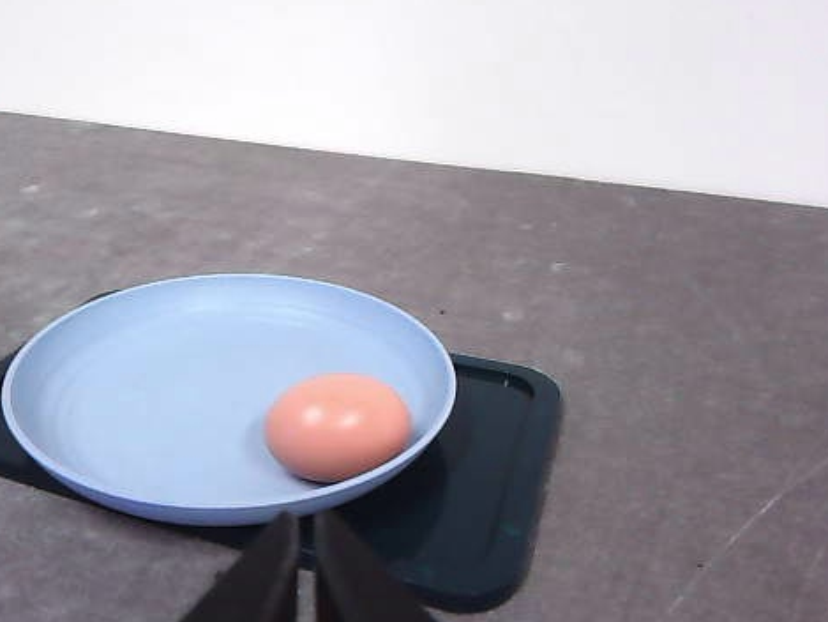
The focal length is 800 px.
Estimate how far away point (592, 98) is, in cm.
66.1
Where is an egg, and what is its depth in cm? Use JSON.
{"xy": [336, 424], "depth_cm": 30.8}
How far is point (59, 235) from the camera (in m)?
0.571
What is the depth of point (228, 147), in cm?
76.7
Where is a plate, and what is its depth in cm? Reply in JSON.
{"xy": [140, 396], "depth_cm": 37.7}
